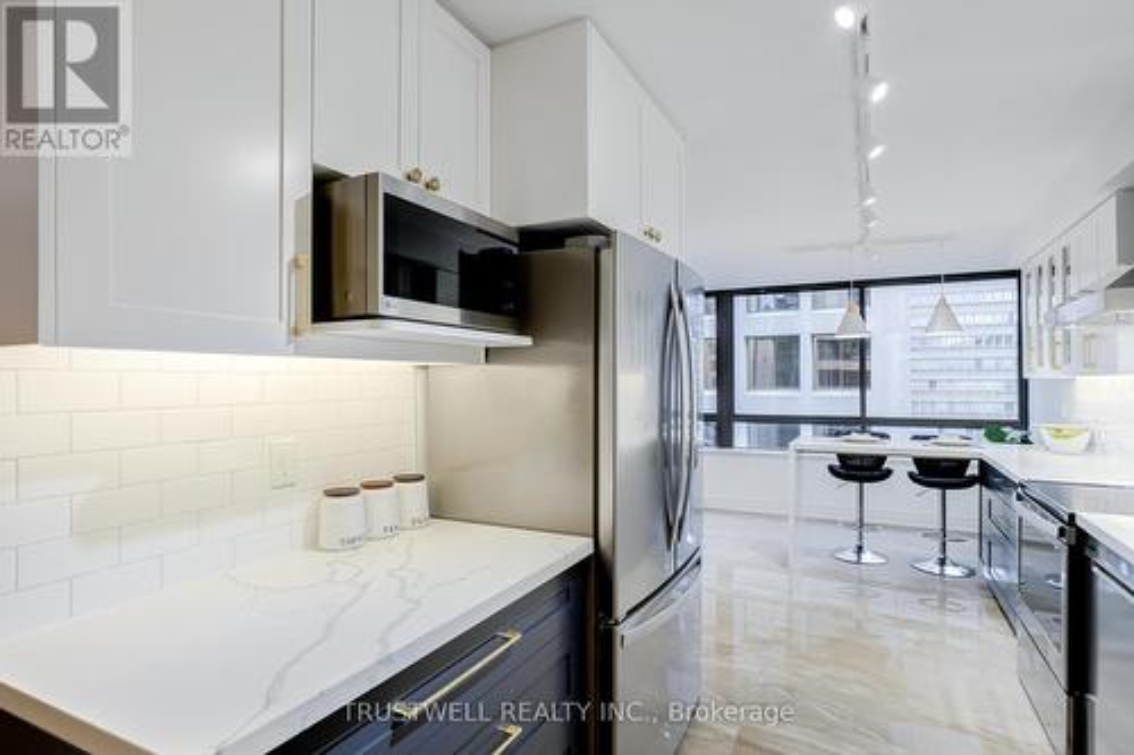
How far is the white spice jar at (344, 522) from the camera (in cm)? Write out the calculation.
Edges: (340, 486), (340, 550)
True span ≈ 17.1 cm
Span in the image = 550 − 486 = 64 px
Focal length ≈ 600 px
Depth = focal length × true span ÷ span in the image = 600 × 17.1 ÷ 64 = 160.3 cm
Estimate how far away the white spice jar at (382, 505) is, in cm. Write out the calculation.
Edges: (376, 479), (384, 538)
True span ≈ 17.0 cm
Span in the image = √((384 − 376)² + (538 − 479)²) = 60 px
Depth = focal length × true span ÷ span in the image = 600 × 17.0 ÷ 60 = 170.0 cm
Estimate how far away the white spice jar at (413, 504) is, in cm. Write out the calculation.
Edges: (408, 472), (416, 527)
True span ≈ 17.1 cm
Span in the image = √((416 − 408)² + (527 − 472)²) = 56 px
Depth = focal length × true span ÷ span in the image = 600 × 17.1 ÷ 56 = 183.2 cm
